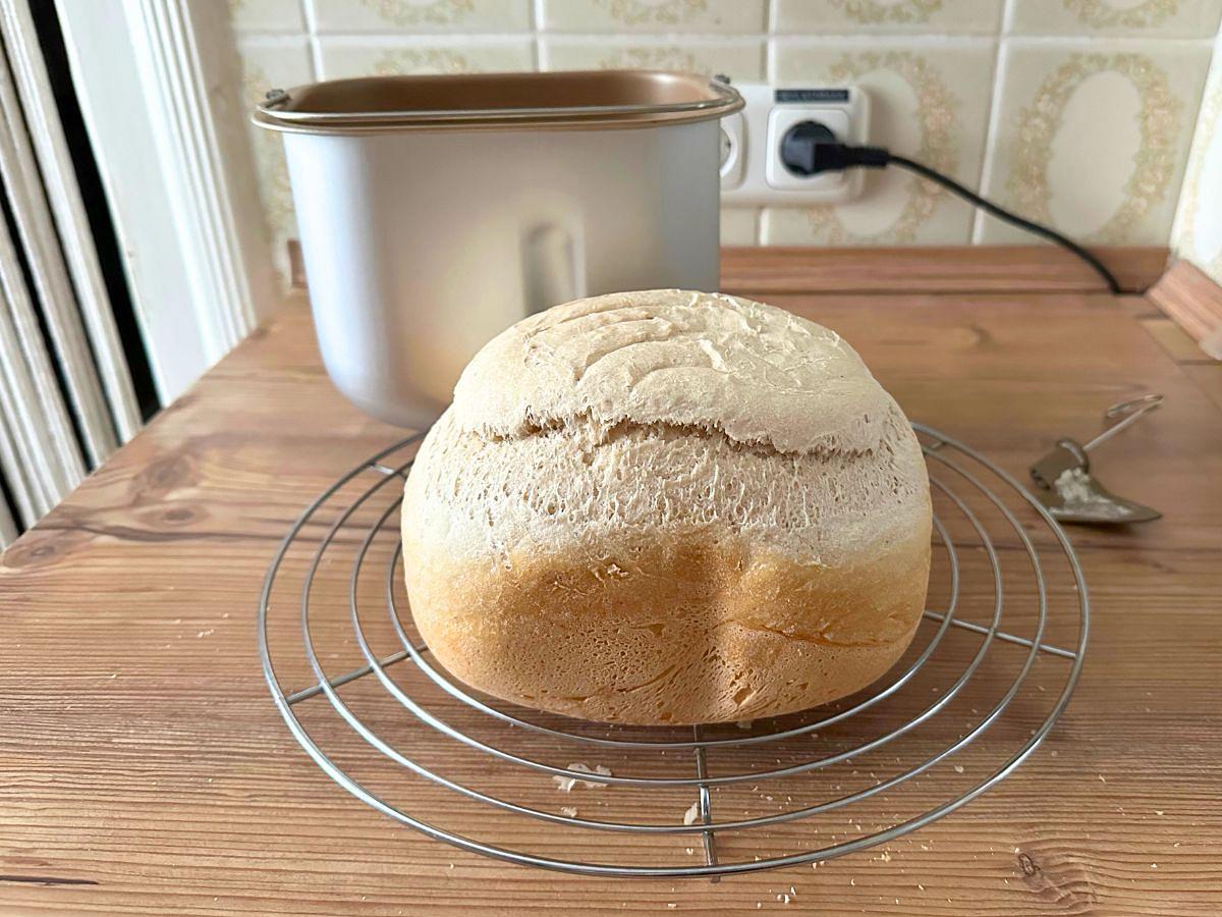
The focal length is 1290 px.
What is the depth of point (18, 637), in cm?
49.9
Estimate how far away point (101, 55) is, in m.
0.744
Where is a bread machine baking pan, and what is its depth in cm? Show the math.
Pixel: (488, 210)
Edge pixels: (304, 262), (740, 104)
Size in pixels = sqrt((740 - 304)^2 + (262 - 104)^2) = 464 px
Real size: about 20.1 cm
Distance = focal length * real size / size in pixels = 1290 * 20.1 / 464 = 55.9 cm
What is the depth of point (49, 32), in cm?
73.5
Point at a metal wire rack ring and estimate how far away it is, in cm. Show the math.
Pixel: (698, 742)
Edge pixels: (276, 699), (1076, 668)
Size in pixels = sqrt((1076 - 276)^2 + (699 - 668)^2) = 801 px
Real size: about 28.0 cm
Distance = focal length * real size / size in pixels = 1290 * 28.0 / 801 = 45.1 cm
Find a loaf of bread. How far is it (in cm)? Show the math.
Pixel: (666, 514)
Edge pixels: (402, 518), (927, 514)
Size in pixels = sqrt((927 - 402)^2 + (518 - 514)^2) = 525 px
Real size: about 17.6 cm
Distance = focal length * real size / size in pixels = 1290 * 17.6 / 525 = 43.2 cm
